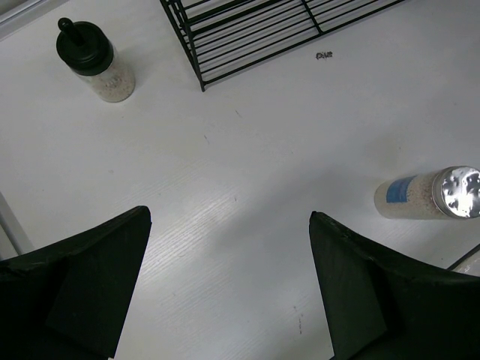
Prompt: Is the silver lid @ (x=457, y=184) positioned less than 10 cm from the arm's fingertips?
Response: No.

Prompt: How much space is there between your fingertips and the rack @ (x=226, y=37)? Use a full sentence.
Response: The rack @ (x=226, y=37) is located 41.7 cm from the end effector's fingertips.

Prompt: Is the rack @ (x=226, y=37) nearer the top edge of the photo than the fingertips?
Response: Yes.

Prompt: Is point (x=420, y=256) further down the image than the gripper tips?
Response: Yes.

